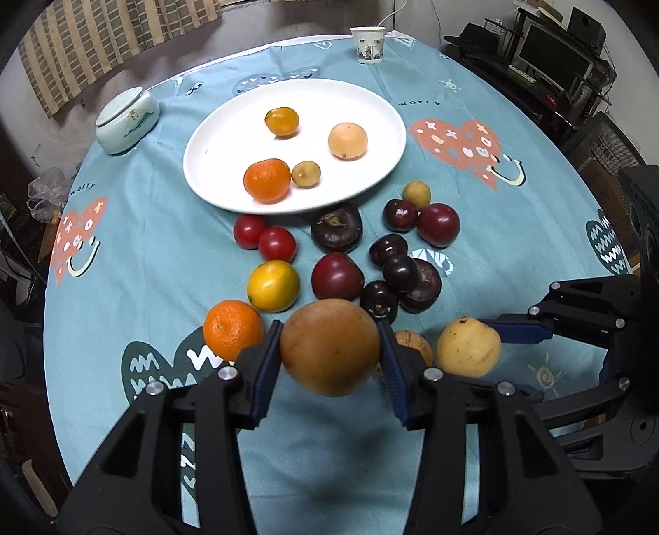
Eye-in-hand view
The photo places the point at (168, 109) at a depth of three hundred forty-six millimetres.
The photo places the point at (236, 232) at a depth of two hundred nine millimetres.
The photo places the point at (411, 394) at a depth of seventy-one millimetres.
The photo places the point at (442, 344) at a depth of one hundred twenty-seven millimetres.
